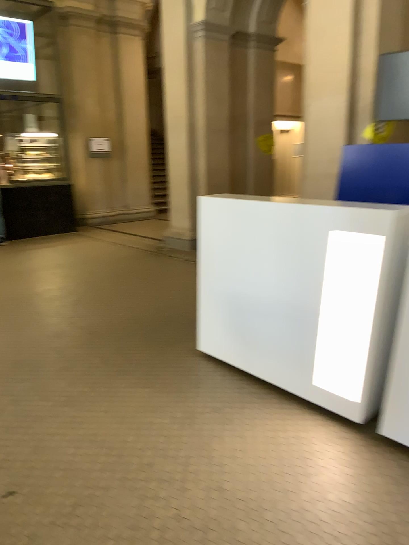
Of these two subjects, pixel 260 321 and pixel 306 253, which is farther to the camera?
pixel 260 321

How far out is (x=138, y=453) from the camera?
223cm

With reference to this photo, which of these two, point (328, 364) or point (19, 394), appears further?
point (19, 394)

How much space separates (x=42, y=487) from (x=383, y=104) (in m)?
3.71

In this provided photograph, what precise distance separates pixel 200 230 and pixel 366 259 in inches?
46.0

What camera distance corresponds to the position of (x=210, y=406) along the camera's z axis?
2.63 meters

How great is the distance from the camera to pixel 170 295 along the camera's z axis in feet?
15.4

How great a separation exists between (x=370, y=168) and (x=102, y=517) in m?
3.17

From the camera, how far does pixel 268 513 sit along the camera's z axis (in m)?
1.85

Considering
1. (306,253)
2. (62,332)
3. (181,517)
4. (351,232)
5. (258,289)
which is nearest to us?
(181,517)

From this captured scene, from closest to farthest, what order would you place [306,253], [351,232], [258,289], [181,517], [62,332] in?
[181,517] < [351,232] < [306,253] < [258,289] < [62,332]

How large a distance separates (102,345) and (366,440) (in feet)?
6.70

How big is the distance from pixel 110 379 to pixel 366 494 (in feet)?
5.54

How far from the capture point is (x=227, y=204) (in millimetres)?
2752

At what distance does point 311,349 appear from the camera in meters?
2.52

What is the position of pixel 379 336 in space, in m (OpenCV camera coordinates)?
(0.85, 0.32, 2.22)

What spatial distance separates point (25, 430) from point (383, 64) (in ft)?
12.5

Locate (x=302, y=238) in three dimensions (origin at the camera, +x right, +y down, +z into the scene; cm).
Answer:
(51, -17, 239)

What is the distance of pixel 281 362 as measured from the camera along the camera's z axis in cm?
273

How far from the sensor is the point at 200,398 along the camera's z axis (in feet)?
8.95

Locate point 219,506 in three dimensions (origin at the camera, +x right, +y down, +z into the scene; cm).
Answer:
(6, 98, 189)

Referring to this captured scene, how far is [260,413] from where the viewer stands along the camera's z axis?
2.56m

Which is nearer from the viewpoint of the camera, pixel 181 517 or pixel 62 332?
pixel 181 517
